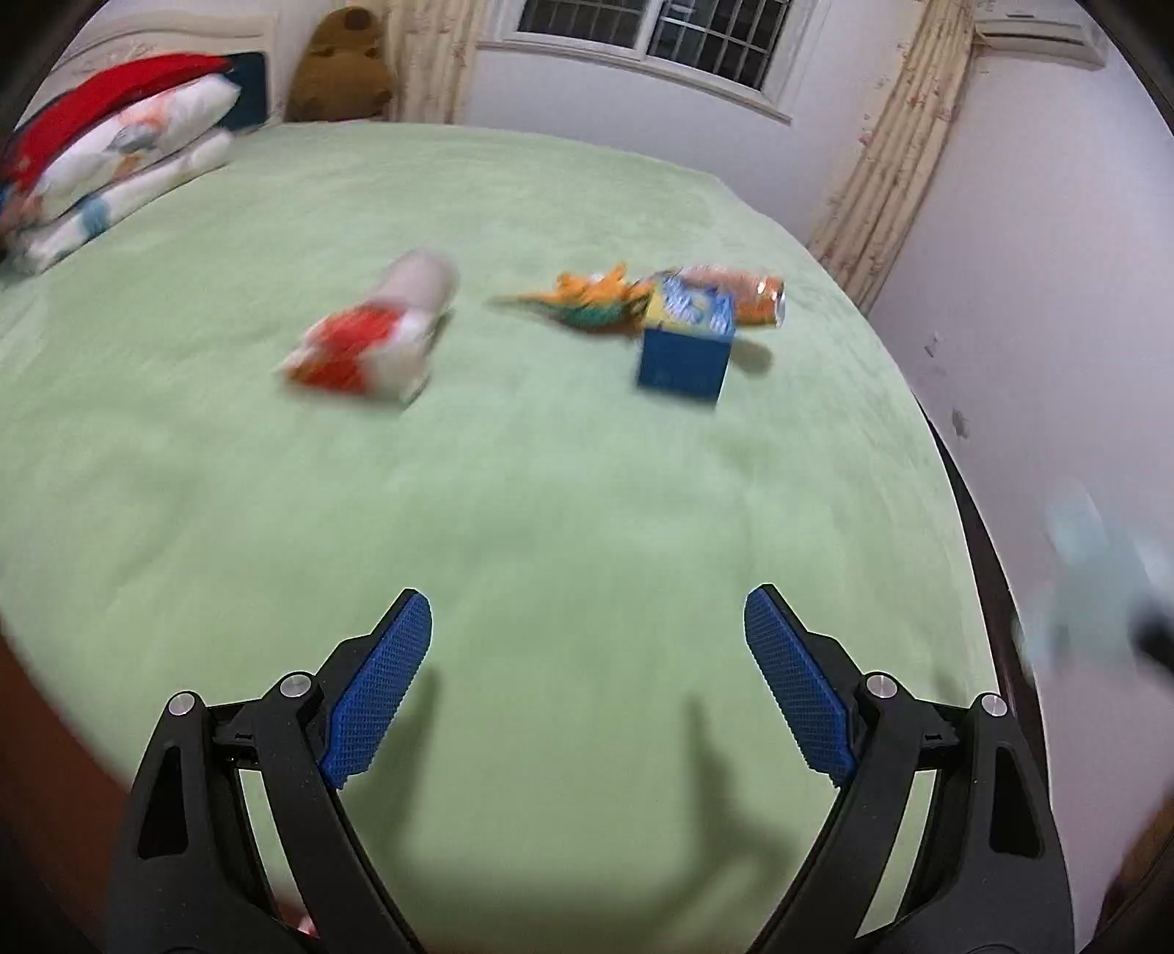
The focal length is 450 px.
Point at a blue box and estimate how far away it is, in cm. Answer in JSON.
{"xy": [679, 362], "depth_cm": 25.9}
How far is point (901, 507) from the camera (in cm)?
26.0
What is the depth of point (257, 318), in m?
0.246
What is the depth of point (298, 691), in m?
0.063
